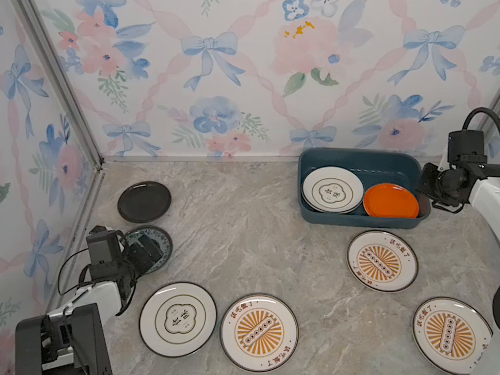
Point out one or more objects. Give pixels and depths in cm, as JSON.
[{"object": "teal plastic bin", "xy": [371, 165], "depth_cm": 116.1}, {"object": "black round plate", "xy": [146, 201], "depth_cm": 111.4}]
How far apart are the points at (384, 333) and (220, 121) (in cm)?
72.9
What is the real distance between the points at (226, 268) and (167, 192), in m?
0.30
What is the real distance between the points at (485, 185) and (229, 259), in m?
0.60
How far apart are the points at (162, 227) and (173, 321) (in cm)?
27.6
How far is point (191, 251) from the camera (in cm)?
102.1
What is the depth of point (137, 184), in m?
1.15
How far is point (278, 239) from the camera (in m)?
1.05
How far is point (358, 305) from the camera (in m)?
0.93
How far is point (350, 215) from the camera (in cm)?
108.1
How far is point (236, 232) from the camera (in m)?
1.06
